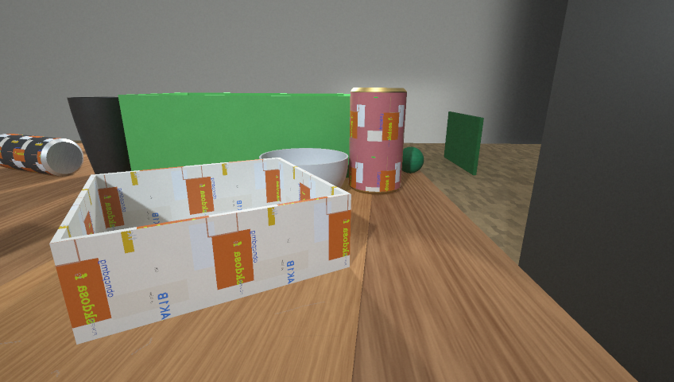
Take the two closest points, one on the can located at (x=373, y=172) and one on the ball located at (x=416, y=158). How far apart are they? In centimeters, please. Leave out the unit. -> 5.4
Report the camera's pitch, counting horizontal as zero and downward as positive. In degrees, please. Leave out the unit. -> 17
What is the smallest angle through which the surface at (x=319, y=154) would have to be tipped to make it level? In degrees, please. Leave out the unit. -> 88
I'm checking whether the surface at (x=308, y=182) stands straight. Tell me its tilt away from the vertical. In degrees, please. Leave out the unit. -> 0
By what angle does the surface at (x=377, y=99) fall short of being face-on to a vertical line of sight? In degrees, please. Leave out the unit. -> 90
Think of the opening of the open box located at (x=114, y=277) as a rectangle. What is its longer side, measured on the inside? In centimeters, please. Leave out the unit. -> 14.9
